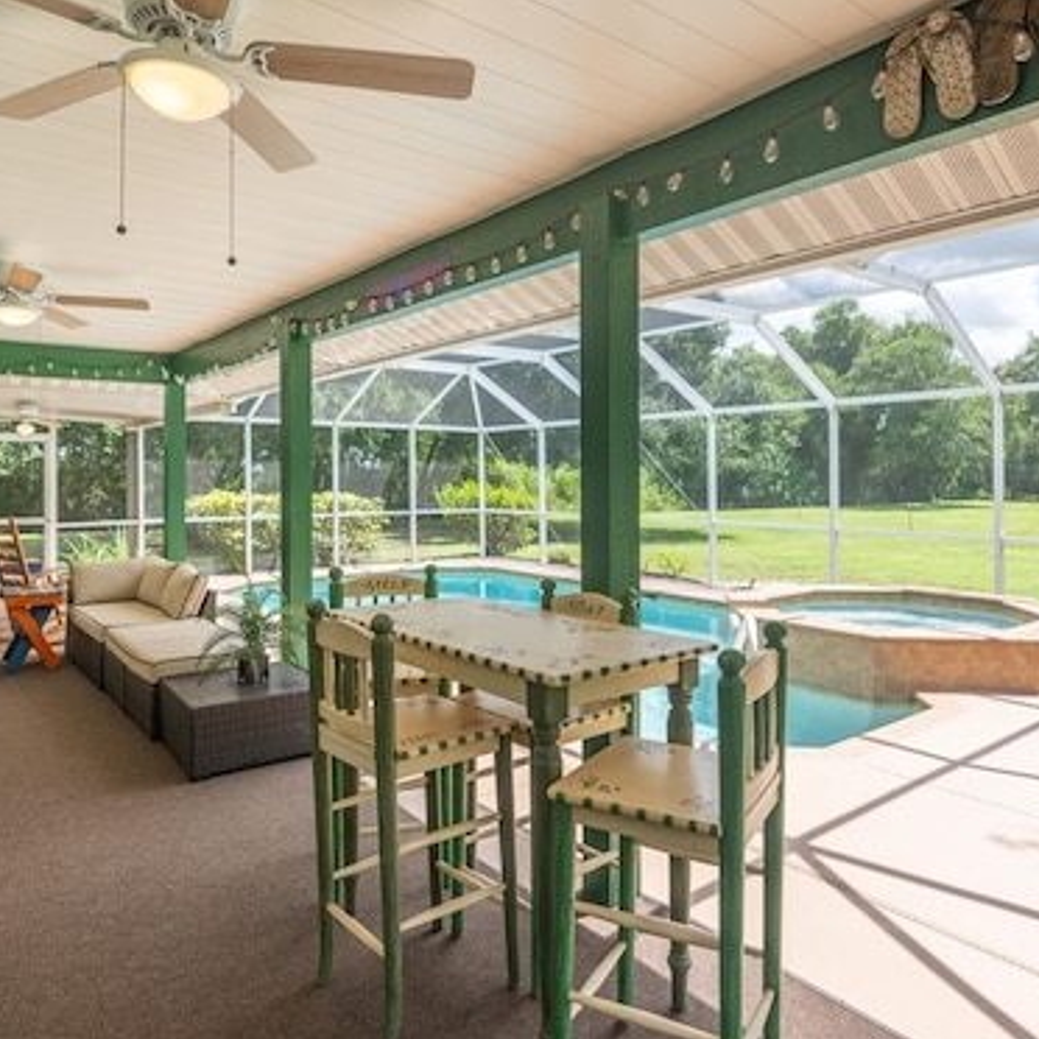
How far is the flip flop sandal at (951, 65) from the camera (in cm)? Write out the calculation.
Opposite edges: (940, 10), (957, 121)
True span: about 31.4 cm
Apparent span = sqrt((957 - 940)^2 + (121 - 10)^2) = 112 px
Focal length: about 780 px
Distance from the camera = focal length * true span / apparent span = 780 * 31.4 / 112 = 218.7 cm
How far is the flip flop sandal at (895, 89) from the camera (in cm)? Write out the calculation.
Opposite edges: (903, 29), (903, 140)
True span: about 32.8 cm
Apparent span = 140 - 29 = 111 px
Distance from the camera = focal length * true span / apparent span = 780 * 32.8 / 111 = 230.5 cm
